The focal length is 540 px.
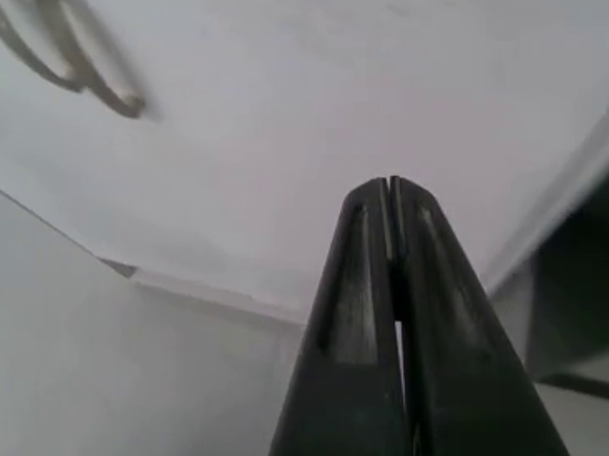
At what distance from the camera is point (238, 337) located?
1.033m

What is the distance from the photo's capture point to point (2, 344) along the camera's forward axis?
1.120 metres

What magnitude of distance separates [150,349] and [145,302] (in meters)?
0.098

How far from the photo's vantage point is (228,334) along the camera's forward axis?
103.7 cm

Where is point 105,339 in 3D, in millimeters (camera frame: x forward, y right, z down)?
(1091, -385, 217)

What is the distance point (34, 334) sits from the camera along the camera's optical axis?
1120 millimetres

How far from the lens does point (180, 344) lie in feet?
3.473

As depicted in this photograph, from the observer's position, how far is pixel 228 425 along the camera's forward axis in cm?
98.6

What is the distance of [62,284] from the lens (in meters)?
1.156

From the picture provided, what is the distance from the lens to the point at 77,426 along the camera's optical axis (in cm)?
102.9

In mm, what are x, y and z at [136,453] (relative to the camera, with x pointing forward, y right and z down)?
(994, -297, 403)

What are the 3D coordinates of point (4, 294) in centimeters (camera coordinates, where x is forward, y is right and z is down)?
(116.8, -61.6, 13.7)

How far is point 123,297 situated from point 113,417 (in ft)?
0.755

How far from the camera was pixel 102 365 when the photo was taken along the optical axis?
106.9 centimetres
